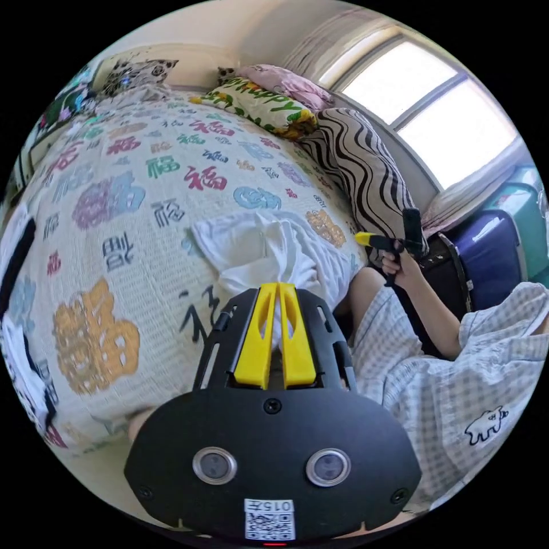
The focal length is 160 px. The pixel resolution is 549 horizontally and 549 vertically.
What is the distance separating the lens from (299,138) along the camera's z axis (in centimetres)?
126.0

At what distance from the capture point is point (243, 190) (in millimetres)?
574

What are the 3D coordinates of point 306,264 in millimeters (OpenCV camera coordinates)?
(106, -56, 565)

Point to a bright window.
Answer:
(434, 114)

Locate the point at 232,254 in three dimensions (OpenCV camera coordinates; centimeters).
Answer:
(-12.8, -7.4, 45.1)

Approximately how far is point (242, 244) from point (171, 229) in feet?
0.71

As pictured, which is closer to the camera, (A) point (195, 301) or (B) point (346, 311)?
(A) point (195, 301)

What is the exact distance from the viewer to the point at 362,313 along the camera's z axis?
62.4cm

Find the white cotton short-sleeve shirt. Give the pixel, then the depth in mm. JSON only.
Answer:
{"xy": [257, 249], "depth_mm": 501}

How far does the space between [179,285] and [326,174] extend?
4.889ft

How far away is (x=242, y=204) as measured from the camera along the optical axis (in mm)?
542

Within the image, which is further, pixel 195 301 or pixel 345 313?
pixel 345 313

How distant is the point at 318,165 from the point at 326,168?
85 mm

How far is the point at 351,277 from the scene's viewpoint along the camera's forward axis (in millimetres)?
735

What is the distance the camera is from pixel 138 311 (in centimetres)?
27.6

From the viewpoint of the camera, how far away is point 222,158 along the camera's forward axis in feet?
1.95

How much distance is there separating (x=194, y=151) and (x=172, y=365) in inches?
32.43

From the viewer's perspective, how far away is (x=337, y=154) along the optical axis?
93.6 centimetres

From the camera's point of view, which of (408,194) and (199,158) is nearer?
(199,158)

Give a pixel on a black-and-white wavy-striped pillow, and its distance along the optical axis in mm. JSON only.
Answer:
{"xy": [361, 166], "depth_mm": 840}
